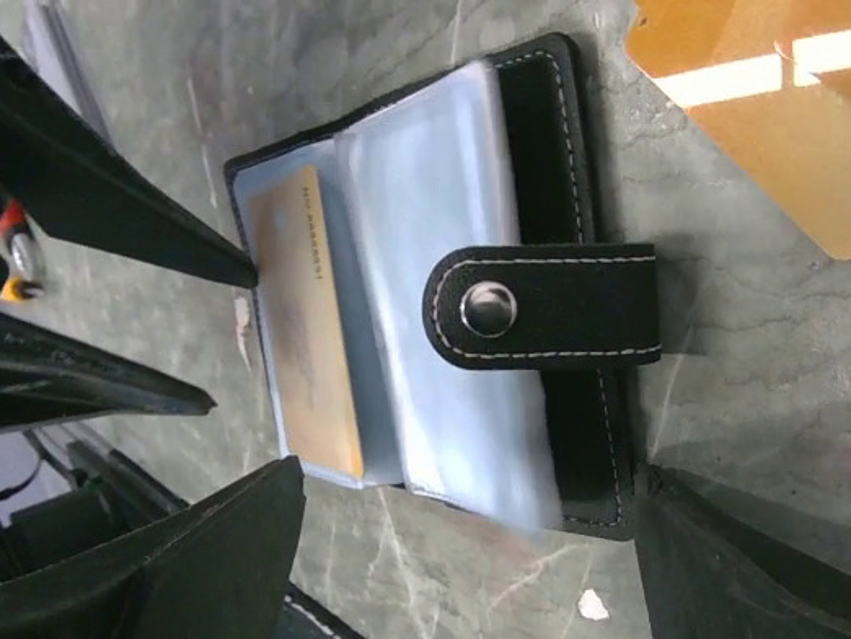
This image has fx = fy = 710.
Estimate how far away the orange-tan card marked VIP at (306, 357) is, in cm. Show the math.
Physical span ≈ 8.4 cm
Edges: (279, 184), (324, 467)
Span in pixels = sqrt((324 - 279)^2 + (467 - 184)^2) = 287 px
Depth = focal length * physical span / span in pixels = 710 * 8.4 / 287 = 20.8 cm
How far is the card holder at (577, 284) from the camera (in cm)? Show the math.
Physical span ≈ 4.0 cm
Edges: (438, 263), (656, 298)
Span in pixels = sqrt((656 - 438)^2 + (298 - 263)^2) = 221 px
Depth = focal length * physical span / span in pixels = 710 * 4.0 / 221 = 12.9 cm
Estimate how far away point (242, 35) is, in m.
0.21
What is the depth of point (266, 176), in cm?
20.6
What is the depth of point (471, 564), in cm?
21.1
